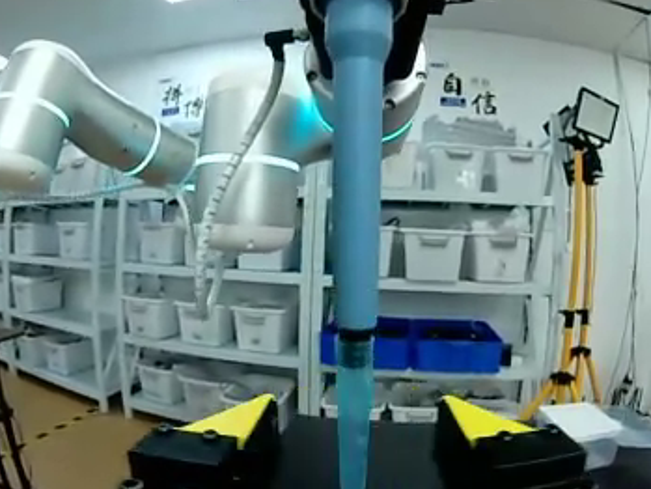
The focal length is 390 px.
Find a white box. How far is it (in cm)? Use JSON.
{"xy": [433, 251], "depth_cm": 171.6}
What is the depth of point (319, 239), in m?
1.865
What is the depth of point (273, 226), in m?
0.338
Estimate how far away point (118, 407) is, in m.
2.093
